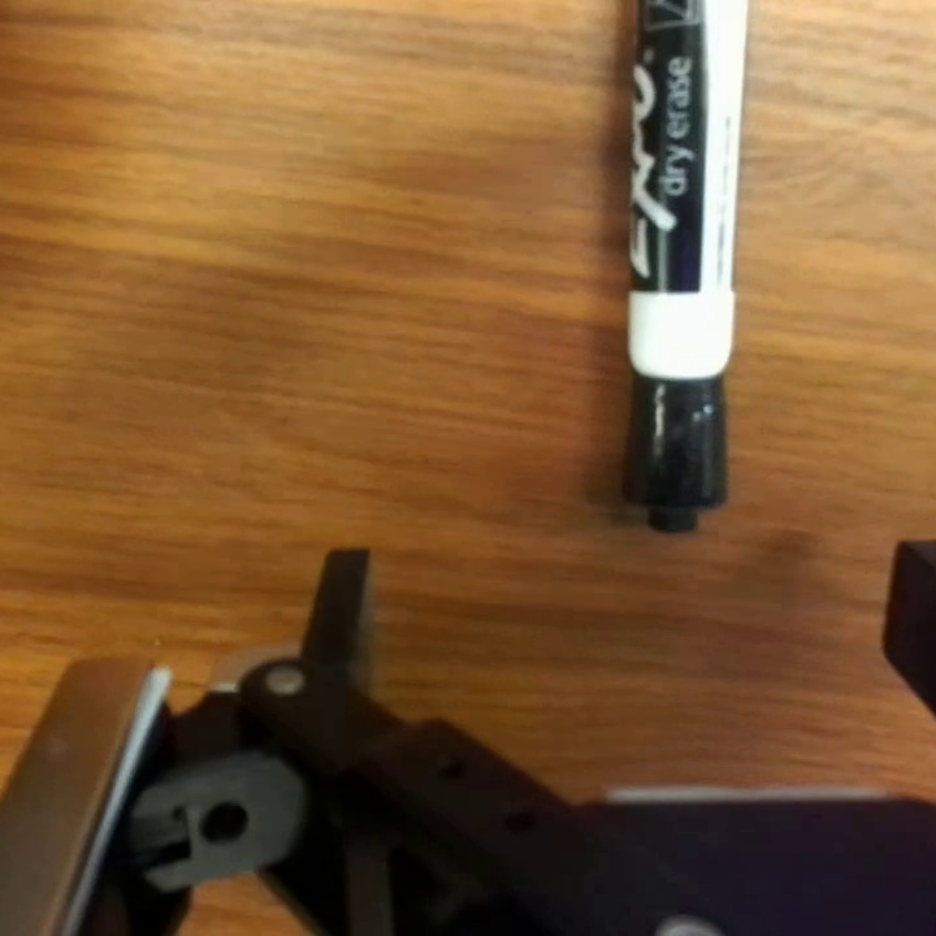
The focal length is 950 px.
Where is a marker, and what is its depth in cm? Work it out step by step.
Pixel: (683, 260)
Edges: (629, 262), (734, 267)
Size in pixels = √((734 − 629)² + (267 − 262)²) = 105 px
True size ≈ 1.8 cm
Depth = focal length × true size / size in pixels = 950 × 1.8 / 105 = 16.3 cm
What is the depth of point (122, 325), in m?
0.180
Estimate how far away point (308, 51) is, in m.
0.167
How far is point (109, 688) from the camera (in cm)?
11.1
